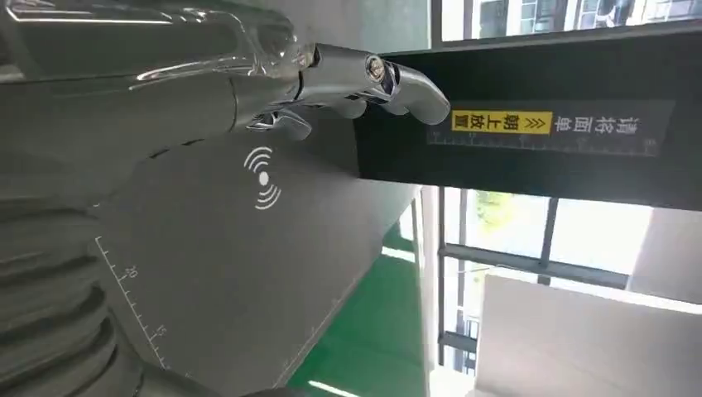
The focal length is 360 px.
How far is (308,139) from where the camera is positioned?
1.202 ft

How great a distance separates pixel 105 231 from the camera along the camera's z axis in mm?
190

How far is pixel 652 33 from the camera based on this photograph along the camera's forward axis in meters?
0.246

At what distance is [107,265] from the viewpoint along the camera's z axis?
0.632ft

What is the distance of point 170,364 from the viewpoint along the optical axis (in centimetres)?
23.4
